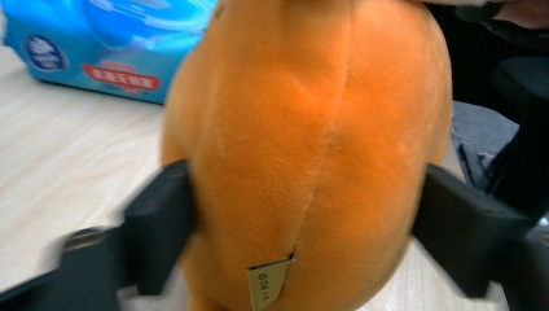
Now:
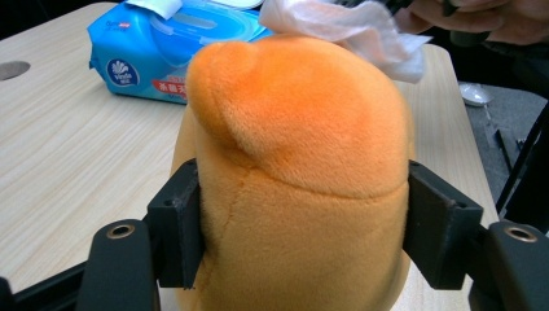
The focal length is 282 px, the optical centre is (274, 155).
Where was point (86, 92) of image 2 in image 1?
[2, 77]
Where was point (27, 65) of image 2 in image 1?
out of view
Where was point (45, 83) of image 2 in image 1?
out of view
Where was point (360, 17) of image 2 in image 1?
out of view
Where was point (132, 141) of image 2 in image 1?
[51, 139]
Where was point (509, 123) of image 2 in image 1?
[471, 138]
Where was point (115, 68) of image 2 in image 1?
[36, 46]
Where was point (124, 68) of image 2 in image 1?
[48, 47]
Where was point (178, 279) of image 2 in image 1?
on the gripper
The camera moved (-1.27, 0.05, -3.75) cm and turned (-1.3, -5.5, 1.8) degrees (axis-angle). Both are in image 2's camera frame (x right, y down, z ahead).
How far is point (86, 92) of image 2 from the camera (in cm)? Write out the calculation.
In image 1: (2, 77)
Lens distortion: small
Without the rotation = (2, 77) rotated by (1.3, 5.5, -1.8) degrees = (46, 84)
Parallax in x = 46 − 86 = -40 px
Pixels from centre = 46 − 274 = -228 px
Depth = (focal length × move right − pixels from centre × move ahead) / parallax = (282 × (-1.27) − (-228) × (-3.75)) / (-40) = (-358.14 − 855) / (-40) = -1213.14 / (-40) = 30.3 cm
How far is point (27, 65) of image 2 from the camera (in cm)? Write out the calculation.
In image 1: out of view, so can't triangulate
Depth ≈ 34.2 cm
